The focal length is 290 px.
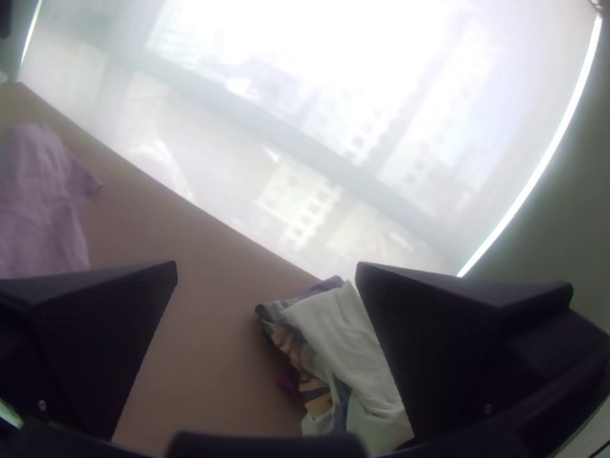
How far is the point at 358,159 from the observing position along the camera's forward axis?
71.2cm

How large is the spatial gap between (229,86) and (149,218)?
0.401 meters

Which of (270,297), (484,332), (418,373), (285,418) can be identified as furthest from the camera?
(270,297)

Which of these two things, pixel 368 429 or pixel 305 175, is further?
pixel 305 175

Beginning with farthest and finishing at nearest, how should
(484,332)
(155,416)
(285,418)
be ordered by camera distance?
(285,418) → (155,416) → (484,332)

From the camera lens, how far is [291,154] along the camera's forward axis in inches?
28.52

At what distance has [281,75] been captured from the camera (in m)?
0.635

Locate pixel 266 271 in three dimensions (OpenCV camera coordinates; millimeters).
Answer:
(-75, 85, 569)

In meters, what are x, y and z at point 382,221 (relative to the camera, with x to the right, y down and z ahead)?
(0.213, -0.016, 0.780)

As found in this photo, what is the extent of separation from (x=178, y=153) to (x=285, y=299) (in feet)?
1.708

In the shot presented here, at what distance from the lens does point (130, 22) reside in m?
0.579

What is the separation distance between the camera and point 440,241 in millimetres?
789

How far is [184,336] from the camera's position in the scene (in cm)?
35.8

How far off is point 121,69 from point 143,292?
2.967ft

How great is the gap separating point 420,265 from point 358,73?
0.569 metres

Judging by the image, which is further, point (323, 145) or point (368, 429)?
point (323, 145)

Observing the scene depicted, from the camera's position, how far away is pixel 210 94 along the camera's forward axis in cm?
67.2

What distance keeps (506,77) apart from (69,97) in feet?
4.566

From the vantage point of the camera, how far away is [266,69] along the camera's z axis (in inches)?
24.88

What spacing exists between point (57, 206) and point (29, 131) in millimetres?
138

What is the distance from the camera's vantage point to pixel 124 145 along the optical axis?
29.96 inches

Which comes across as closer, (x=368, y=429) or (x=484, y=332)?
(x=484, y=332)

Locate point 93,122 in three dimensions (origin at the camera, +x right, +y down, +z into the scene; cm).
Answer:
(-70.2, -34.2, 73.5)
